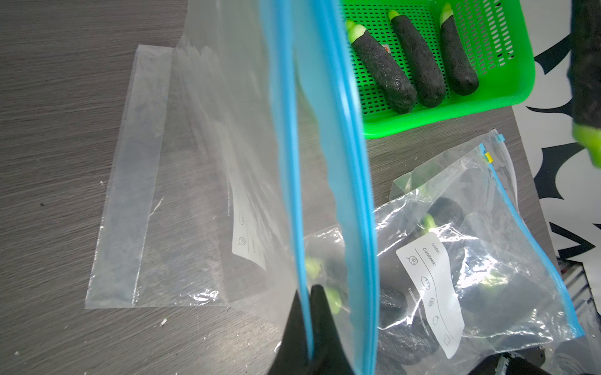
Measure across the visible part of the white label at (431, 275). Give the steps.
Real size: about 12.5 cm
Edges: (415, 240), (461, 337)
Size in pixels = sqrt((461 - 415)^2 + (337 - 240)^2) = 107 px
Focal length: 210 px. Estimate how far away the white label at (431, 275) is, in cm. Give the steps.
Depth = focal length * real size / size in pixels = 210 * 12.5 / 107 = 24.5 cm
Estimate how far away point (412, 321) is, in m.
0.231
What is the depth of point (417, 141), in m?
0.357
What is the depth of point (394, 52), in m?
0.345
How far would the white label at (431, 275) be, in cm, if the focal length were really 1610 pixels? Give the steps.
Depth = focal length * real size / size in pixels = 1610 * 12.5 / 107 = 188.1 cm
